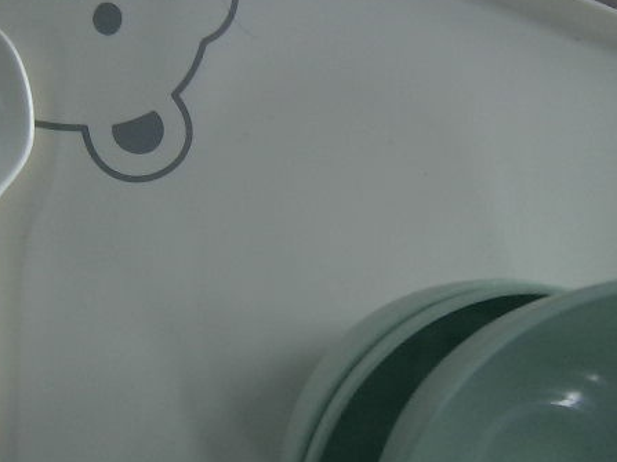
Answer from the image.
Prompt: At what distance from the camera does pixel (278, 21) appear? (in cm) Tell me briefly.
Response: Somewhere near 22.7 centimetres.

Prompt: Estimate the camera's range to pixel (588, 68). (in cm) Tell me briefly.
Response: 27.0 centimetres or so.

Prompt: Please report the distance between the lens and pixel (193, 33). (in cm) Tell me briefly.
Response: Pixel (193, 33) sits about 21.8 centimetres away.

